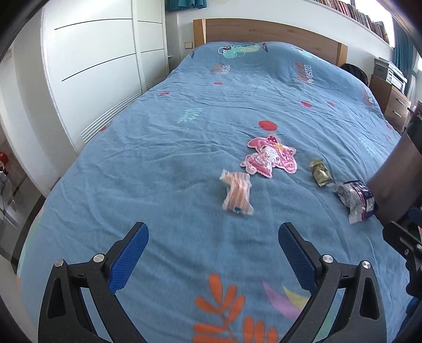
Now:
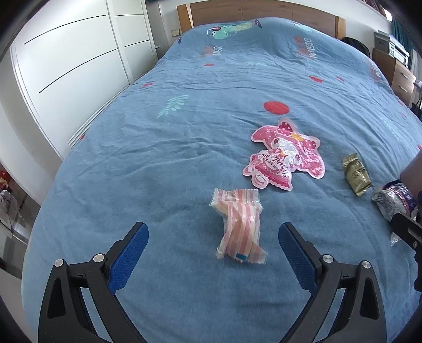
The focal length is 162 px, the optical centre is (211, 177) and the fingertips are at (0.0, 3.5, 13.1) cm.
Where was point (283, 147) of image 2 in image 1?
[268, 151]
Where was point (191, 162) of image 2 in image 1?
[206, 155]
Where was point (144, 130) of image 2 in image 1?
[168, 130]
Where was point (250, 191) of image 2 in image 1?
[244, 174]
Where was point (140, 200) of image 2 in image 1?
[167, 176]
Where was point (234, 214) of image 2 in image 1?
[235, 182]
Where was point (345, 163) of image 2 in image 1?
[311, 165]
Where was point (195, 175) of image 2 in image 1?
[209, 162]
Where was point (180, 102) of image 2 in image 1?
[195, 113]
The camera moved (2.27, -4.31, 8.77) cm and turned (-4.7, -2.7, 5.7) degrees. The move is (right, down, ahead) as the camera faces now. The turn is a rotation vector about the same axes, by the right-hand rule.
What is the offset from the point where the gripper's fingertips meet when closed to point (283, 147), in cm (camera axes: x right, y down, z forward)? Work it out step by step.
Same point in image 1: (268, 151)
Lens distortion: small
With the camera's turn undone = (268, 151) rotated by (4.7, 2.7, -5.7) degrees = (274, 130)
Shift in y = 130 - 147 = -17 px
Pixels from centre = 130 - 177 = -47 px
Depth = (focal length * move down - pixels from centre * move ahead) / shift = (162 * (-4.31) - (-47) * 8.77) / (-17) = (-698.22 - (-412.19)) / (-17) = -286.03 / (-17) = 16.8 cm
Right of the camera ≈ 8.2 cm
Down from the camera ≈ -3.5 cm
Offset = (right, down, depth) - fingertips = (8.2, -3.5, 16.8) - (0.0, 3.5, 13.1) = (8.2, -7.0, 3.7) cm
Between the fingers? no
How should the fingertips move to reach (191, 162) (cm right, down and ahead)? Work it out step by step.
Same point in image 1: (206, 155)
Lens distortion: small
With the camera's turn undone = (206, 155) rotated by (4.7, 2.7, -5.7) degrees = (211, 142)
Shift in x = 211 - 191 = 20 px
Pixels from centre = 211 - 211 = 0 px
Depth = (focal length * move right - pixels from centre * move ahead) / shift = (162 * 2.27 - 0 * 8.77) / 20 = (367.74 - 0) / 20 = 367.74 / 20 = 18.4 cm
Right of the camera = (x - centre x) * depth / focal length = (191 - 211) * 18.4 / 162 = -2.3 cm
Down from the camera = (y - centre y) * depth / focal length = (162 - 177) * 18.4 / 162 = -1.7 cm
Offset = (right, down, depth) - fingertips = (-2.3, -1.7, 18.4) - (0.0, 3.5, 13.1) = (-2.3, -5.2, 5.3) cm
Between the fingers? no
